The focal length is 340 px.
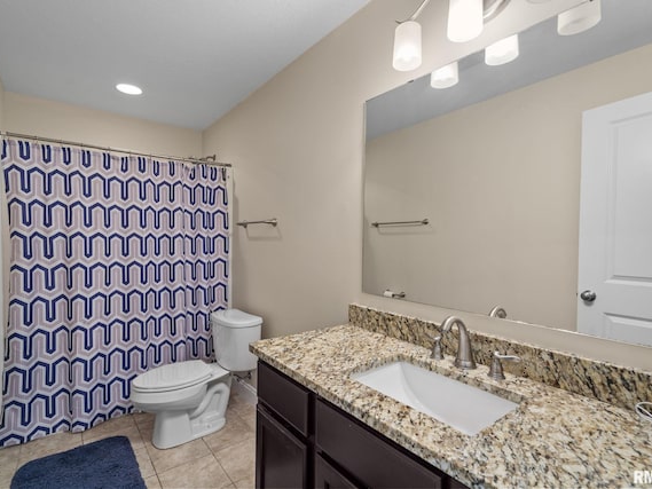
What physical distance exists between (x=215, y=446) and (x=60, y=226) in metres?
1.65

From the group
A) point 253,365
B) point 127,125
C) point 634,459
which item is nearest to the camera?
point 634,459

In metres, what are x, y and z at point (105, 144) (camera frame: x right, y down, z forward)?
(-1.88, -0.85, 2.86)

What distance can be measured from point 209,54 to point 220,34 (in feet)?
0.73

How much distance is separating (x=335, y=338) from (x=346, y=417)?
1.64ft

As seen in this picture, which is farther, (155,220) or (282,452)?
(155,220)

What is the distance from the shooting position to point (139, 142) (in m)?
3.03

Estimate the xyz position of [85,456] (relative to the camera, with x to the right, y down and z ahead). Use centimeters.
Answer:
(-134, 118, 186)

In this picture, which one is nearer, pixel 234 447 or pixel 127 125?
pixel 234 447

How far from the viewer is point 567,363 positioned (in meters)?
0.96

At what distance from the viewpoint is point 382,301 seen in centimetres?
154

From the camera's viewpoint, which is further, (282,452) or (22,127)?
(22,127)

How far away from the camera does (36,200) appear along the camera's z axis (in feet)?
6.53

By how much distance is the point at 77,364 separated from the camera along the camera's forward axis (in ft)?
7.02

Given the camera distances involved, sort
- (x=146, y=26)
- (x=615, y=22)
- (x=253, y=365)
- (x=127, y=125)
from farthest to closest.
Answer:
(x=127, y=125)
(x=253, y=365)
(x=146, y=26)
(x=615, y=22)

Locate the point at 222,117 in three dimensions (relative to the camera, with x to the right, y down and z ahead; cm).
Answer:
(-91, -112, 295)

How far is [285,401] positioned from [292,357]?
0.14m

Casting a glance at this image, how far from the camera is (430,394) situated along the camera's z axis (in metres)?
1.13

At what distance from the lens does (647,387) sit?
0.84m

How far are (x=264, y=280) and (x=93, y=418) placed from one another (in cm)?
141

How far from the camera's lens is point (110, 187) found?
223 cm

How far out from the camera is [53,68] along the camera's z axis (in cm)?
212

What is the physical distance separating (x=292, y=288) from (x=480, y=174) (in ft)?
4.22
